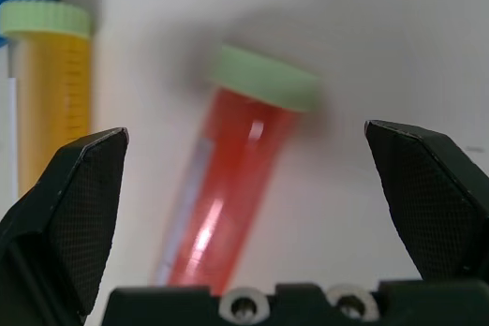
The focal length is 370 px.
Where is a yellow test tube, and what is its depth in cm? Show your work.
Pixel: (48, 31)
Endpoints: (16, 98), (89, 98)
Apparent size = 89 - 16 = 73 px
Physical size ≈ 2.8 cm
Depth = focal length × physical size / apparent size = 370 × 2.8 / 73 = 14.2 cm
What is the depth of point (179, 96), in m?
0.146
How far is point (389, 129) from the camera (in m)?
0.090
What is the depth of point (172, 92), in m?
0.147
